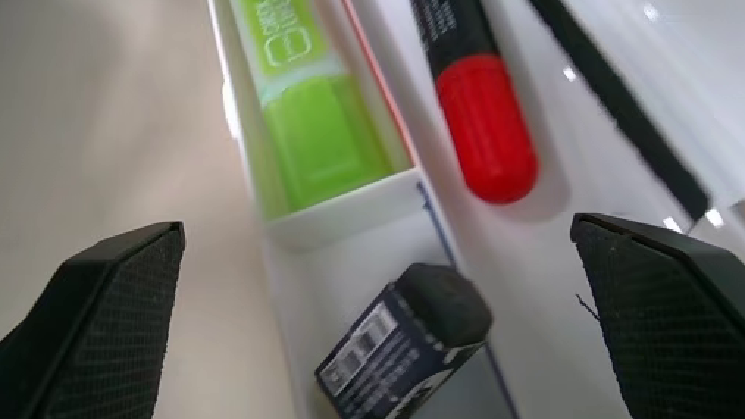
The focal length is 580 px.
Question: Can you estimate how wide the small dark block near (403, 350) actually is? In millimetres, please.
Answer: 17 mm.

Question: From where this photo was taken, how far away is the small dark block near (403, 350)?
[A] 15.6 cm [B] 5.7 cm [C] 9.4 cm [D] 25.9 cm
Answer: C

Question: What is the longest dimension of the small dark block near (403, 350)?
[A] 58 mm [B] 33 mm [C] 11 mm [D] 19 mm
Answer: B

